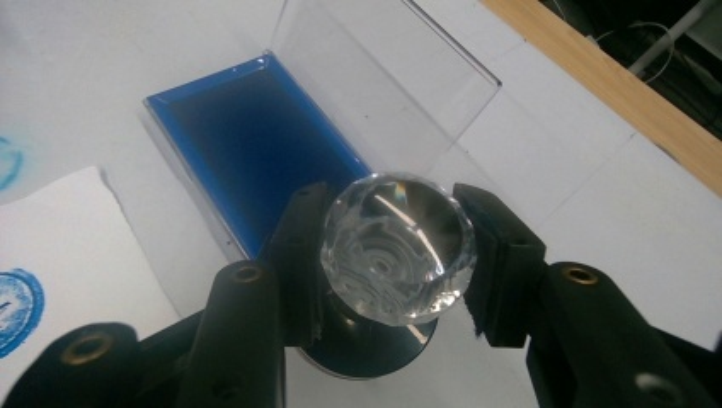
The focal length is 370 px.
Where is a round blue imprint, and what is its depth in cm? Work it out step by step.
Location: (21, 289)
Opposite edges: (22, 271), (22, 342)
Apparent span = 342 - 271 = 71 px
True span ~ 3.4 cm
Depth = focal length * true span / apparent span = 370 * 3.4 / 71 = 17.7 cm
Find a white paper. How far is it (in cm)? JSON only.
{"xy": [68, 242], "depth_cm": 18.6}
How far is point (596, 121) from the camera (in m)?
0.295
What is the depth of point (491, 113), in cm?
28.0
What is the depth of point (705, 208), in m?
0.272
